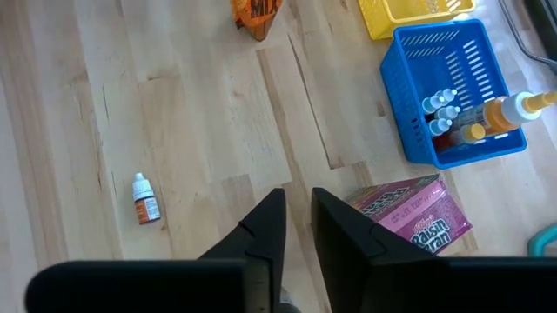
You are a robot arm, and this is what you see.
Could you estimate how far the small dropper bottle seen at (145, 199) is from the camera? No need to be exact.
Answer: It's 26 centimetres away.
Could you estimate how far the Raisin Bran carton seen at (415, 213) is from the camera? No need to be exact.
Answer: It's 18 centimetres away.
Could you estimate how far point (537, 122) is from the camera? No need to be exact.
Answer: It's 37 centimetres away.
Could you estimate how far point (379, 45) is from the camera? No need to be exact.
Answer: It's 35 centimetres away.
